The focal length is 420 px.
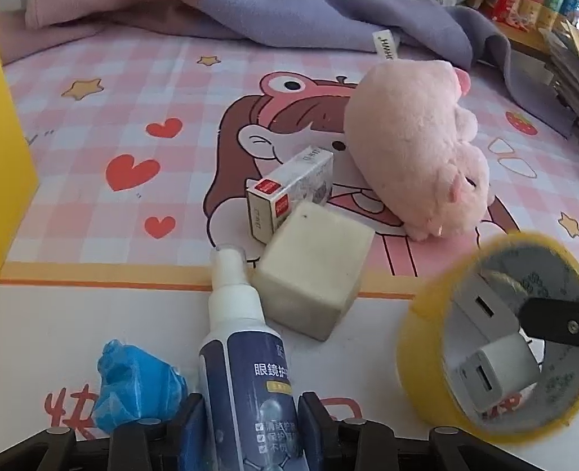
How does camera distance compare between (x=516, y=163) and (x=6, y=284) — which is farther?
(x=516, y=163)

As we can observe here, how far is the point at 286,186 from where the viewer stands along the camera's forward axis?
20.1cm

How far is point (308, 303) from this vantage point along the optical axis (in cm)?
17.0

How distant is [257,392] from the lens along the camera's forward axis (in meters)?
0.125

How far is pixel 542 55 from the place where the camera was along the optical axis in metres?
0.457

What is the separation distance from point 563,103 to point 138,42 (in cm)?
49.1

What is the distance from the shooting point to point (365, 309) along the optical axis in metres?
0.200

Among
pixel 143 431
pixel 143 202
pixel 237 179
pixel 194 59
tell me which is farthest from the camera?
pixel 194 59

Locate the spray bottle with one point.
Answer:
(253, 398)

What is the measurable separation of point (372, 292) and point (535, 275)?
8.4 centimetres

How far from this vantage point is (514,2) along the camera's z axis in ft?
1.551

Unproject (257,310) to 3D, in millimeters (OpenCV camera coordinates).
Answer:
(-12, 29, 160)

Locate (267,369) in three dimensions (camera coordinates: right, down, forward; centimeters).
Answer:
(-0.7, 4.4, 13.2)

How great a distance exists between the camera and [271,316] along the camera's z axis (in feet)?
0.606

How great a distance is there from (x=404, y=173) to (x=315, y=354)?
10.4cm

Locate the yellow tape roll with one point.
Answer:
(498, 341)

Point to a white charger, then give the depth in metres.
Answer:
(495,369), 0.133 metres

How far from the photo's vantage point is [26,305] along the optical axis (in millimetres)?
175

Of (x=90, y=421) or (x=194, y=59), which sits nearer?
(x=90, y=421)

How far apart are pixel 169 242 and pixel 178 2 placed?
278 mm
